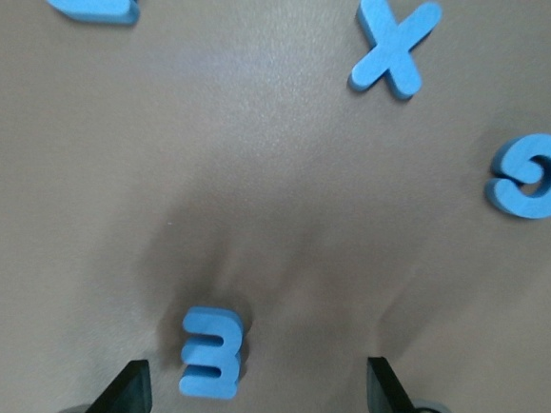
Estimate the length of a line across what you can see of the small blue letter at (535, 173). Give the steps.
Actual span ~ 3.1 cm
Endpoints: (523, 217), (546, 134)
Span in pixels = sqrt((546 - 523)**2 + (217 - 134)**2) = 86 px
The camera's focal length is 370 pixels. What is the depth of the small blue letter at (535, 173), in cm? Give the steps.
Distance = focal length * actual span / span in pixels = 370 * 3.1 / 86 = 13.3 cm
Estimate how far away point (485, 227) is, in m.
0.148
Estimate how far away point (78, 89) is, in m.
0.138
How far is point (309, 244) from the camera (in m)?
0.148
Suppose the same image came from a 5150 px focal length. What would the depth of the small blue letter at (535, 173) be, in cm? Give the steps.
Distance = focal length * actual span / span in pixels = 5150 * 3.1 / 86 = 185.6 cm
